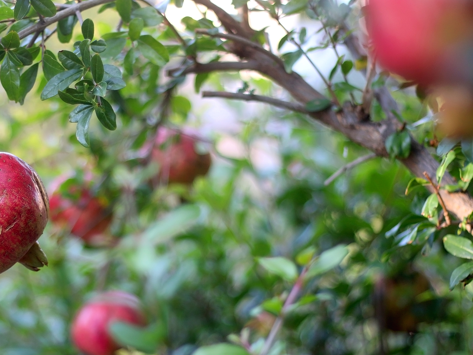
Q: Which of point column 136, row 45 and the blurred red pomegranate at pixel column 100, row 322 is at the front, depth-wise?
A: Point column 136, row 45.
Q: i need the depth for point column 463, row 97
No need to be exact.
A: 30 cm.
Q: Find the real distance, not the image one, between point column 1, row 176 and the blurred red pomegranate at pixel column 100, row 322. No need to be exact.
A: 39 cm.
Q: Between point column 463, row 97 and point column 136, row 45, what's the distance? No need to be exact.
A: 26 cm.
